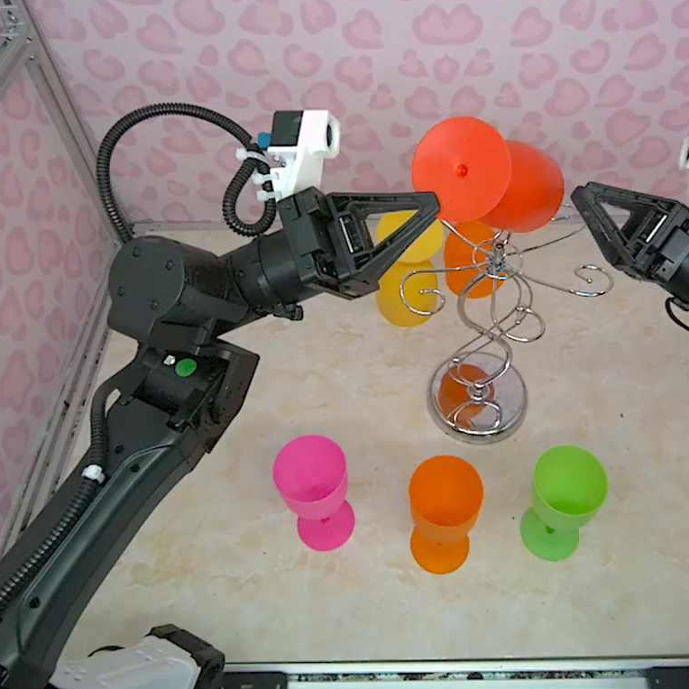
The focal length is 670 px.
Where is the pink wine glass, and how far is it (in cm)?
(310, 473), 79.2 cm
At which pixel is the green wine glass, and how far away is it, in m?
(571, 488), 0.807 m
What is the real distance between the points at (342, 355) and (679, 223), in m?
0.604
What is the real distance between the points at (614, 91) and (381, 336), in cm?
53.5
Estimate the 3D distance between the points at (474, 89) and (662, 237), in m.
0.564
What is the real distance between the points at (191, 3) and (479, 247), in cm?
55.4
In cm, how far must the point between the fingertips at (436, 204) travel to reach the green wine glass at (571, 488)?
47.1
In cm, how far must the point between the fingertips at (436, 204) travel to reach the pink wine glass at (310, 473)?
43.3
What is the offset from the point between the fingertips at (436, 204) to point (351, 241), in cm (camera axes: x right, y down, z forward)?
-6.2, 2.7, -0.2
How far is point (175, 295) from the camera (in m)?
0.424
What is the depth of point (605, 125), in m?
1.116
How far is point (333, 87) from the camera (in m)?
1.055
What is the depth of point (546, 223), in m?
0.620
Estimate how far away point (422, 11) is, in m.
0.967
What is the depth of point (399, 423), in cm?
97.4
